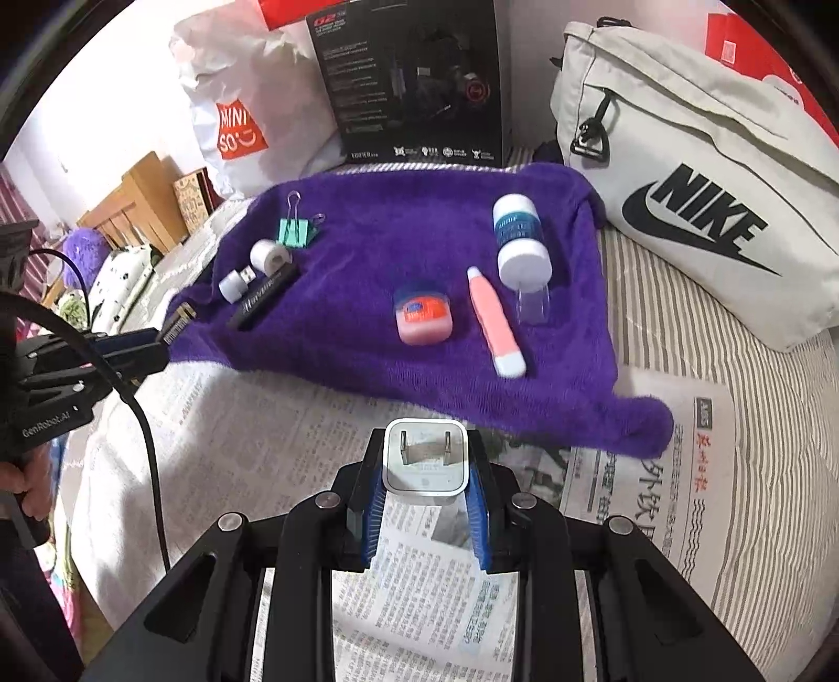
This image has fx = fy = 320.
Looking through the camera, the pink tube at (x=496, y=320) is about nineteen centimetres away.
The 3D distance between the white-capped blue bottle at (x=519, y=244) and the pink tube at (x=496, y=320) comes to five centimetres.
The span of the small pink jar at (x=423, y=316) from edge to edge is three centimetres.
The camera sees the white-capped blue bottle at (x=519, y=244) at a depth of nineteen centimetres.
Relative to the camera, the white plug adapter at (x=425, y=462) sits at a depth of ten centimetres.
The small pink jar at (x=423, y=316) lies at roughly nineteen centimetres from the camera.
